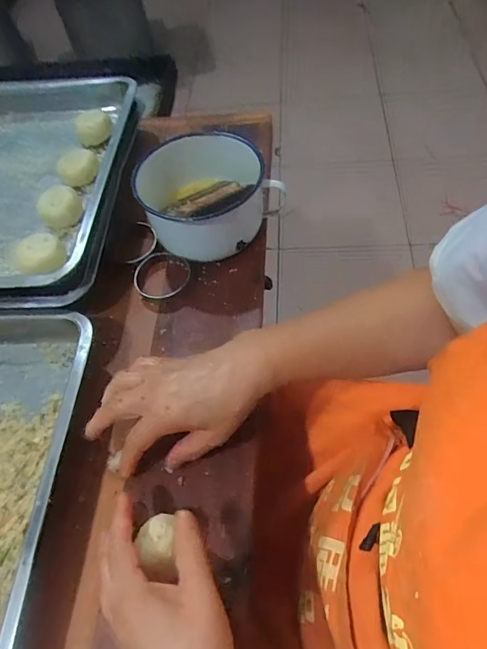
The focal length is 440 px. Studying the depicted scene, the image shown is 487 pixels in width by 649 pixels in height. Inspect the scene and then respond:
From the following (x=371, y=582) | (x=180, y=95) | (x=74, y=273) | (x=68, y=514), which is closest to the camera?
(x=371, y=582)

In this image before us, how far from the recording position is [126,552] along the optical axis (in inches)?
12.25

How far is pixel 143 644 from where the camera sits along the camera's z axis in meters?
0.27

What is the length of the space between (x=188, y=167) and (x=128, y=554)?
1.465 ft

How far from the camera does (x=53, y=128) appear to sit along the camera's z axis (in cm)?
67.1

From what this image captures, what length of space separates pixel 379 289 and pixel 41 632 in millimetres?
397

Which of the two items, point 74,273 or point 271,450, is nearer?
point 74,273

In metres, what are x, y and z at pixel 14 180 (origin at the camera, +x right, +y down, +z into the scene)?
(-0.325, -0.204, 0.619)

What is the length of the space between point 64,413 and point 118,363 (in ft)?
0.29

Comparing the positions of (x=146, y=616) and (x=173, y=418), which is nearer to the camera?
(x=146, y=616)

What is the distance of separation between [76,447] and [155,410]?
111 mm

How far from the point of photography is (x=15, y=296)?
47.2cm

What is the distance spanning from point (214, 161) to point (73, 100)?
290 millimetres

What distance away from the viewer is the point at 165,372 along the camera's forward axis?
1.255ft

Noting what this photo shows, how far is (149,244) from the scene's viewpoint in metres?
0.58

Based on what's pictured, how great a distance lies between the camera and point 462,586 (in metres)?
0.17

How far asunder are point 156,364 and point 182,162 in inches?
11.51

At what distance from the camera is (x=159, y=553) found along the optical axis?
32.7 centimetres

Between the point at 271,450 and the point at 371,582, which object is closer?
the point at 371,582

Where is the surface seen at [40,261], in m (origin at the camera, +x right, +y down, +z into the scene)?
(-0.236, -0.073, 0.507)

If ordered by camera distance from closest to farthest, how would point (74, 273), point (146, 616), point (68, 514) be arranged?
point (146, 616) → point (68, 514) → point (74, 273)

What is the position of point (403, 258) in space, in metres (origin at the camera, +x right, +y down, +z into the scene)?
(0.518, -0.214, 1.411)

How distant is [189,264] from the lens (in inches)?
20.86
